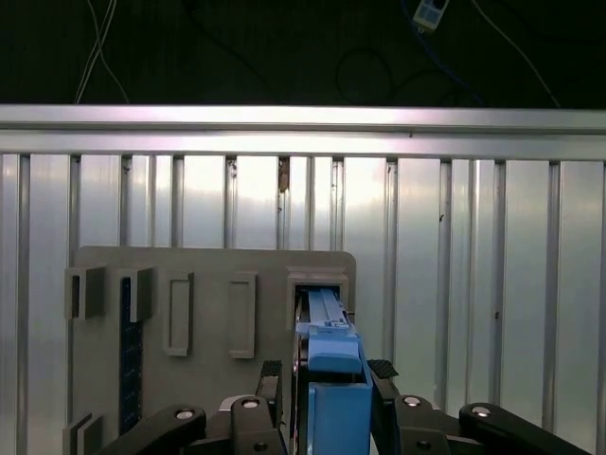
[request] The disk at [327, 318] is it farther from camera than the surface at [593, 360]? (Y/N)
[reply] N.
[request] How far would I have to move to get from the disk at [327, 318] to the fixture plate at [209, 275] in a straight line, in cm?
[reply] 13.4 cm.
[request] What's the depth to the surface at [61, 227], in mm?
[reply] 284 mm.
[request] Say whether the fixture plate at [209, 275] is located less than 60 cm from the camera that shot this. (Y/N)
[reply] Y.
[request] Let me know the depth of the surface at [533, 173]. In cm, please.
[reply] 27.4 cm.
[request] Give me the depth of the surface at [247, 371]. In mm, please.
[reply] 271 mm.
